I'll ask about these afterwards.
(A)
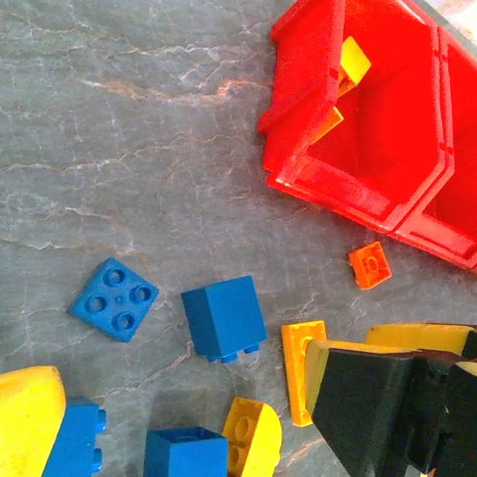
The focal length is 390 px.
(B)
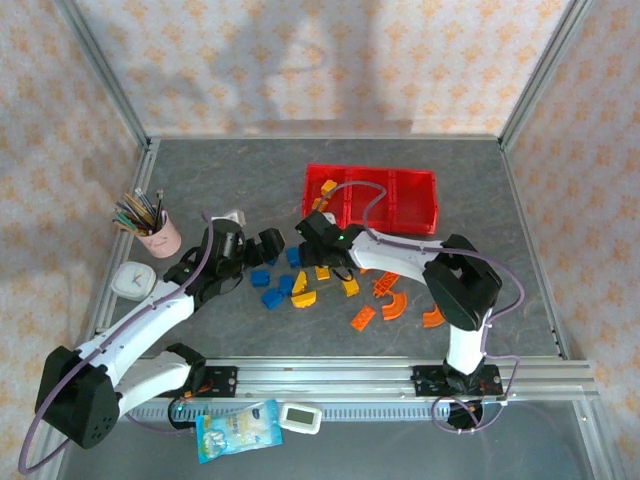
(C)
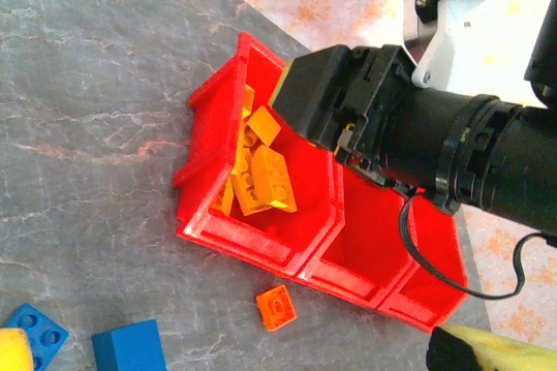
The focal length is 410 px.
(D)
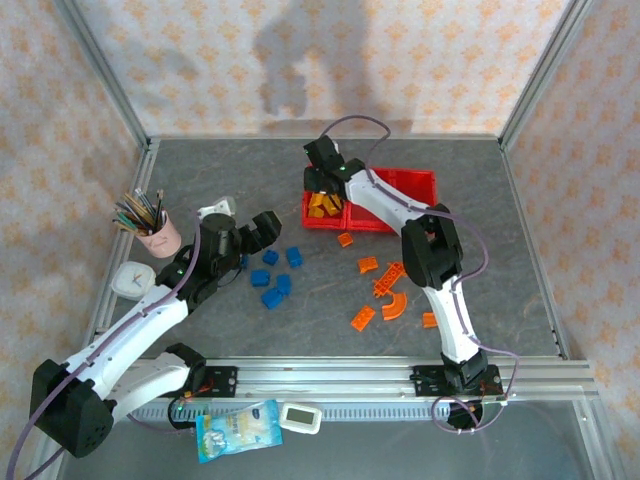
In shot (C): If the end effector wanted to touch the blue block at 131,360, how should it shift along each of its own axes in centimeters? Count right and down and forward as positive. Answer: -5.6, 12.2, 10.6
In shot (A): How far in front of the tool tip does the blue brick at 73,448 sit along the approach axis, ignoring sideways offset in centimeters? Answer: 3.6
